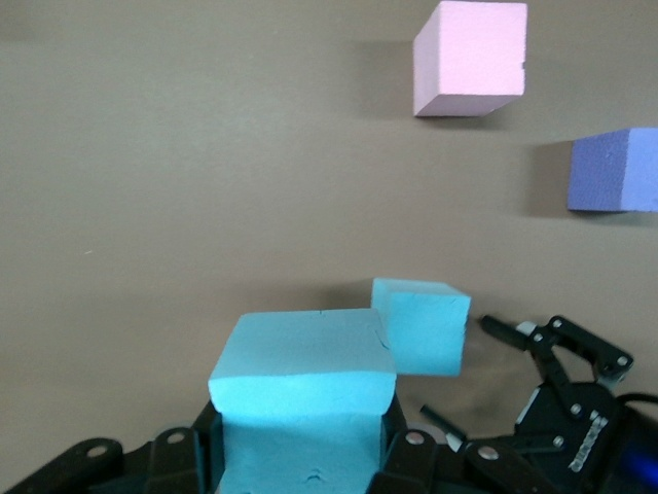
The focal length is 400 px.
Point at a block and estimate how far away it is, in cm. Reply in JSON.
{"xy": [469, 48], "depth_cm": 25.9}
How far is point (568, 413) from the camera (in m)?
0.246
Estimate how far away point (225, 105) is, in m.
0.314
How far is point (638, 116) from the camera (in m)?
0.338
